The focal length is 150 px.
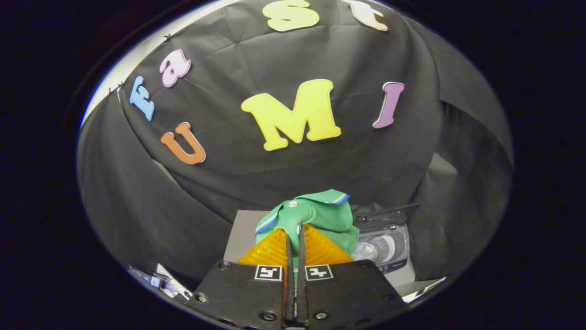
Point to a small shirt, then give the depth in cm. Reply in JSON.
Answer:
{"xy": [316, 217], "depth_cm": 14.1}

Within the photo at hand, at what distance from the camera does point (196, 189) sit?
913 mm

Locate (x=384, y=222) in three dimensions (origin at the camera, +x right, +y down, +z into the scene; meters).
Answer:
(0.384, 0.283, 0.522)

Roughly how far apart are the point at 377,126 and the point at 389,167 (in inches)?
15.98

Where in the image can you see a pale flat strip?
[414, 297]

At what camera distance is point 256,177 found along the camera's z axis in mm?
856

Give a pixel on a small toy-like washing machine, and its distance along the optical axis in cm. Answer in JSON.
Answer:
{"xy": [384, 245], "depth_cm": 56.5}

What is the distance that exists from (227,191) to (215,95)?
2.471 feet

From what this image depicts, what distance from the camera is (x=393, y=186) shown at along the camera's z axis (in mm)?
931

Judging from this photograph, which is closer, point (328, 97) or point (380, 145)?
point (328, 97)

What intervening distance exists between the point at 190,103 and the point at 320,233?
0.71 metres

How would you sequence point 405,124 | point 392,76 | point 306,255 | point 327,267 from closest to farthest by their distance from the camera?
point 327,267
point 306,255
point 392,76
point 405,124

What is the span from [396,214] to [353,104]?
537 millimetres

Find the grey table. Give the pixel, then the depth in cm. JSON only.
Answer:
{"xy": [242, 231], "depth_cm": 50.1}

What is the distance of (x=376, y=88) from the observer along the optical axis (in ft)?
1.46

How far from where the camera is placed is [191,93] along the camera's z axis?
41.8cm

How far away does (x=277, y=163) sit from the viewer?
0.77 metres

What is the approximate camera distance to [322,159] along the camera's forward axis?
2.484ft

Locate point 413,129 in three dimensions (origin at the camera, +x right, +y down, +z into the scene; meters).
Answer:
(0.617, -0.229, 0.575)

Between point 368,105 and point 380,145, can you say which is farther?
point 380,145

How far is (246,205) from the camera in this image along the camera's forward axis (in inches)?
43.20
